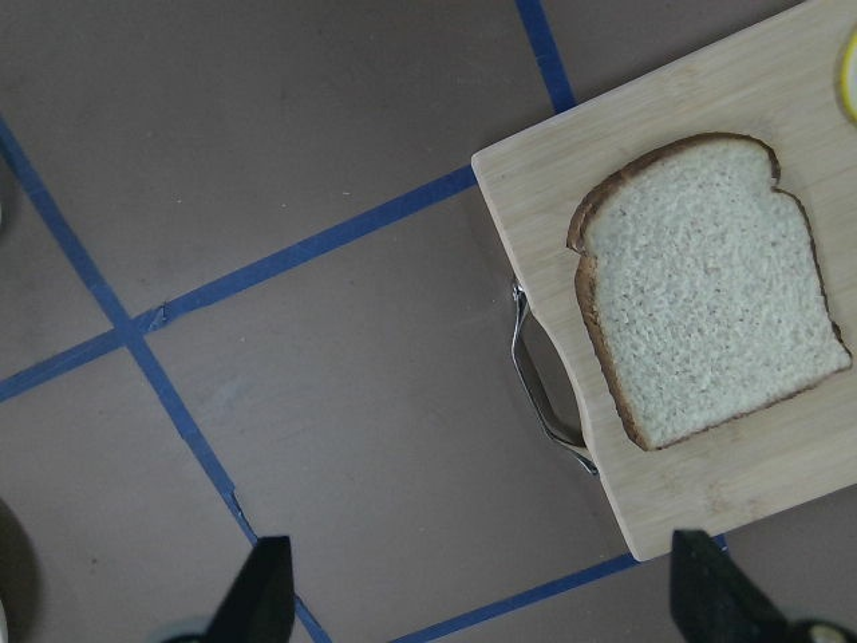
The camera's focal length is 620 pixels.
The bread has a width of 4.2 inches.
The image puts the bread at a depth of 11.2 inches.
